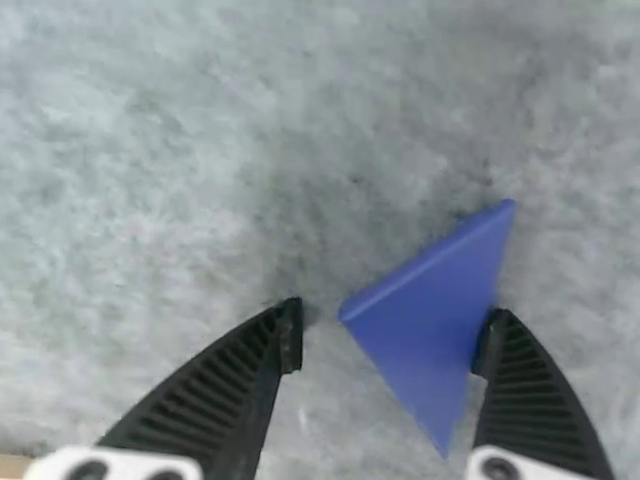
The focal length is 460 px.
How far from the camera would you say point (161, 139) is?
Options: 4.2 inches | 0.6 inches | 1.2 inches | 2.3 inches
=> 4.2 inches
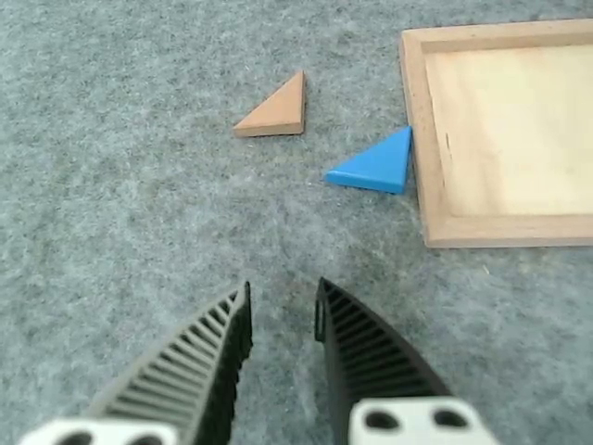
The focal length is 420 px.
How far from the camera would you say the tan triangle seen at (279, 111) is?
Options: 34.0 inches | 8.0 inches | 16.5 inches
=> 8.0 inches
